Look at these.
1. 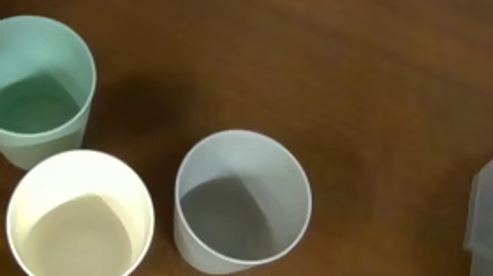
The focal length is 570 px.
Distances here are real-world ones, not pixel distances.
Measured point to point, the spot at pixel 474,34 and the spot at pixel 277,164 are 27.1 cm apart.
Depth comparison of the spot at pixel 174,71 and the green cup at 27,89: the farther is the spot at pixel 174,71.
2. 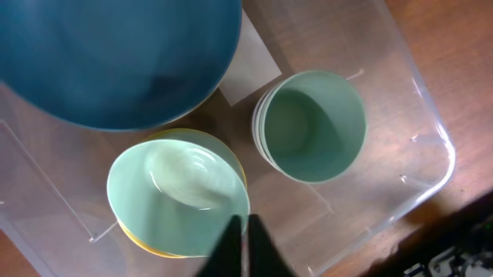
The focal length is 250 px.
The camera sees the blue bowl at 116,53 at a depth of 24.8 cm.
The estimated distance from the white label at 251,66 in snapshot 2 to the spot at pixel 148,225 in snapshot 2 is 20.0 cm.
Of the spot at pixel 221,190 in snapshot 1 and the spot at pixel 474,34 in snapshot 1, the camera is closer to the spot at pixel 221,190 in snapshot 1.
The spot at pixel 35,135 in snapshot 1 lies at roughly 29.8 cm from the camera.
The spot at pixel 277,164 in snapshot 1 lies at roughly 34.2 cm from the camera.
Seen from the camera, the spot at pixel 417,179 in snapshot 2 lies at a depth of 33.8 cm.
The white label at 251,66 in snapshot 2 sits 28.9 cm from the camera.
